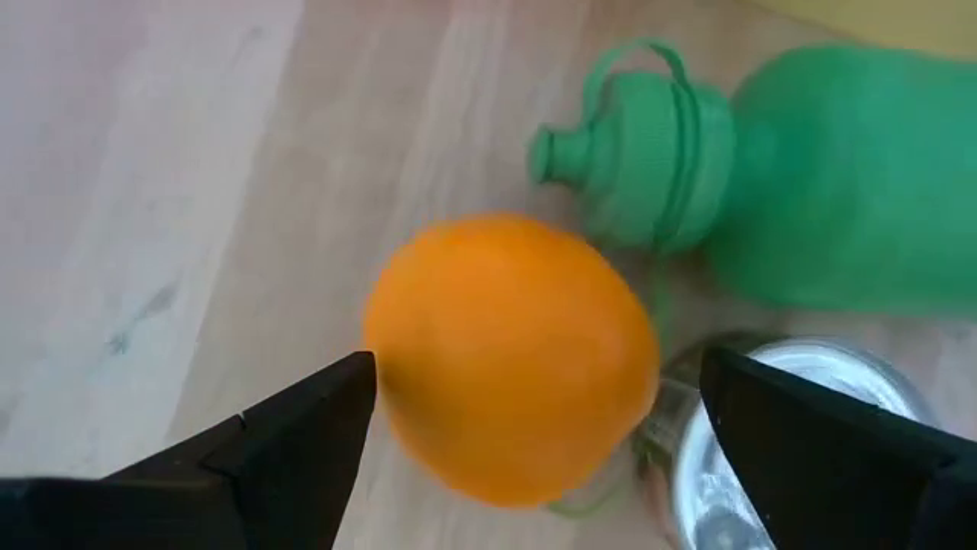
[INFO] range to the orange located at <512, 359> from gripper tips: 0.007 m.
